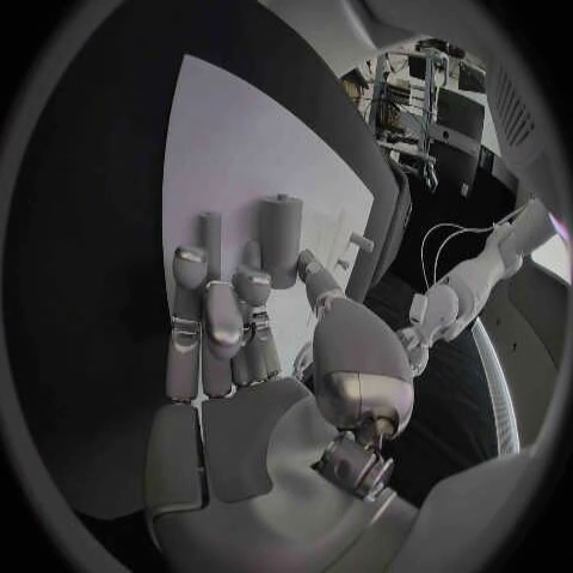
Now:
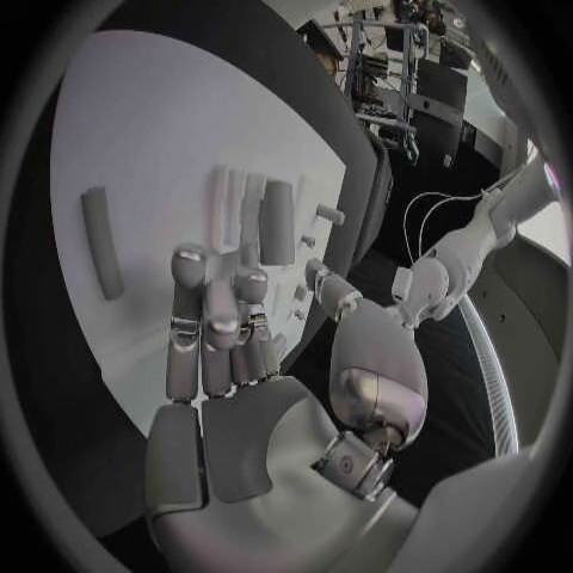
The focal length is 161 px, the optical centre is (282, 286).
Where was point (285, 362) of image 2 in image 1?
[304, 373]
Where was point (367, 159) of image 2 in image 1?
[389, 186]
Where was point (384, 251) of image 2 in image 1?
[403, 276]
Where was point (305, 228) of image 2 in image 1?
[340, 252]
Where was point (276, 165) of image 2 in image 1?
[327, 201]
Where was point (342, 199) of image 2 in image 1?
[369, 227]
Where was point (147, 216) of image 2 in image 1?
[241, 229]
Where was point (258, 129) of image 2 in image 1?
[318, 173]
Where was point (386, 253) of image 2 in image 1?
[404, 278]
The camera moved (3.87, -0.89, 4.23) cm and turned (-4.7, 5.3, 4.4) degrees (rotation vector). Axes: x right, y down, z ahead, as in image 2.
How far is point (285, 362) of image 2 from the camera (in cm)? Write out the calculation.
Same point in image 1: (304, 373)
Lens distortion: too large to triangulate
Depth by eye ≈ 43.5 cm
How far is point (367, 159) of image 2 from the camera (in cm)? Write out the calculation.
Same point in image 1: (389, 186)
Lens distortion: too large to triangulate
Depth by eye ≈ 38.2 cm
